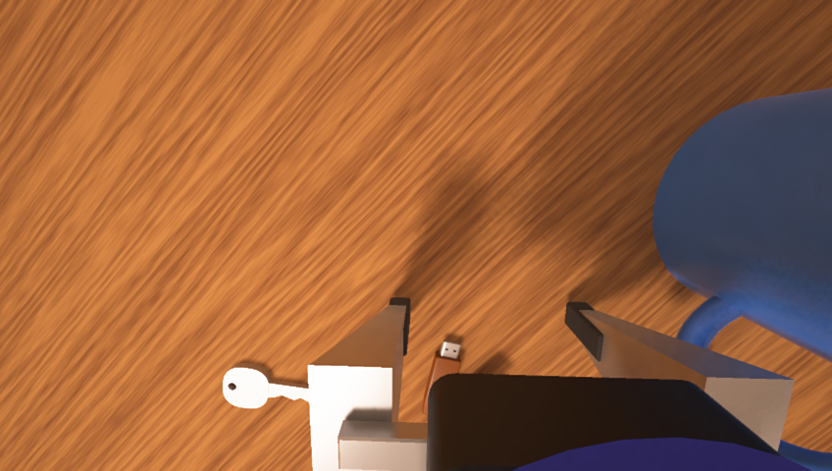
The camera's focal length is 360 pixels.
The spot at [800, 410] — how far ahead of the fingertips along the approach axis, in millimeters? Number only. 8
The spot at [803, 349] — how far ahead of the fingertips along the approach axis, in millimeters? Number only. 7
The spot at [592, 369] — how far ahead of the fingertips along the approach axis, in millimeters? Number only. 6
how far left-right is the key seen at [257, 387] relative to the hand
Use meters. 0.102 left
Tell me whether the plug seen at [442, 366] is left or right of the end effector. left
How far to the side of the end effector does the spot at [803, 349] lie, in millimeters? 143 right
